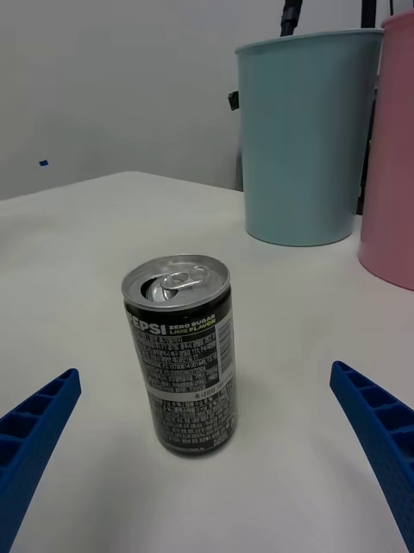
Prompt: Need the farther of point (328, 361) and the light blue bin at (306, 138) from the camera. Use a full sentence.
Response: As for point (328, 361) and the light blue bin at (306, 138), the farther away is the light blue bin at (306, 138).

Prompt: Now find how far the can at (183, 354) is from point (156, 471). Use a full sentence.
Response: The 3D distance between point (156, 471) and the can at (183, 354) comes to 8.1 cm.

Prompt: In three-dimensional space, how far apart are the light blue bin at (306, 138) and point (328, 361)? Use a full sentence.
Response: The direct distance between the light blue bin at (306, 138) and point (328, 361) works out to 24.1 cm.

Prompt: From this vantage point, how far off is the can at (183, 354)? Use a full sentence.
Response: From where the picture was taken, the can at (183, 354) is about 15.2 cm away.

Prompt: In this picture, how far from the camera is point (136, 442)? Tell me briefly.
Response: Point (136, 442) is at a depth of 20.2 cm.

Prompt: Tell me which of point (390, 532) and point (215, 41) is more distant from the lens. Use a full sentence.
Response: Out of point (390, 532) and point (215, 41), the one further from the camera is point (215, 41).

